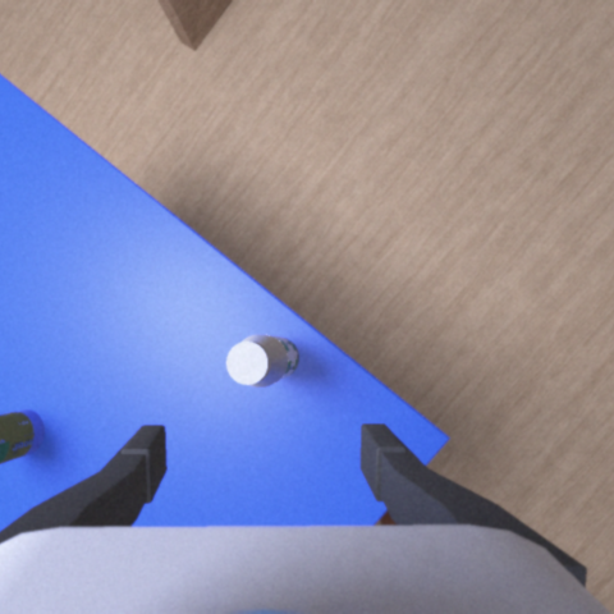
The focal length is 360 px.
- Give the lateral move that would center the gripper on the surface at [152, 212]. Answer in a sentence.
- The left/right gap between the gripper fingers and the surface at [152, 212] measures 13.0 cm left.
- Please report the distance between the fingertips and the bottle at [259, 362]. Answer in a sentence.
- The distance separating the bottle at [259, 362] from the fingertips is 12.0 cm.
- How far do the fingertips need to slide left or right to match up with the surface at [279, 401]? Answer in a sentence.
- For the fingers to line up with the surface at [279, 401], the hand should shift 1.8 cm right.
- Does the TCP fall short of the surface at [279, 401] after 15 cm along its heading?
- yep
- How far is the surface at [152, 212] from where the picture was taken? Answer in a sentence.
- Relative to the camera, the surface at [152, 212] sits at a depth of 42.6 cm.
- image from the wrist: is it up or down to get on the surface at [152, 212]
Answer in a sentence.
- In the wrist camera frame, the gripper points at the surface at [152, 212] by going up.
